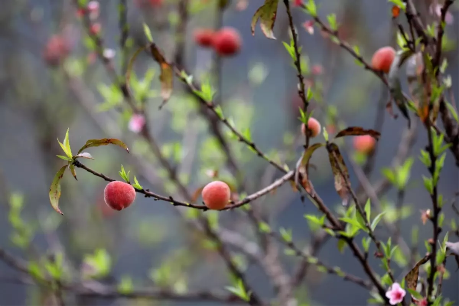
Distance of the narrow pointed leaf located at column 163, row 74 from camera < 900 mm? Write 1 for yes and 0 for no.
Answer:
1
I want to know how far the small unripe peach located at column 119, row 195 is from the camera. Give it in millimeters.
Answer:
Its depth is about 554 mm.
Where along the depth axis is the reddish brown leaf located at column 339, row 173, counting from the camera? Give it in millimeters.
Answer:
It's about 593 mm away.
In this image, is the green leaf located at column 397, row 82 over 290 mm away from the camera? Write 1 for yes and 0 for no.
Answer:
1
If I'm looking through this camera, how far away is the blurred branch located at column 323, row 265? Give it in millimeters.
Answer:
It's about 760 mm away.
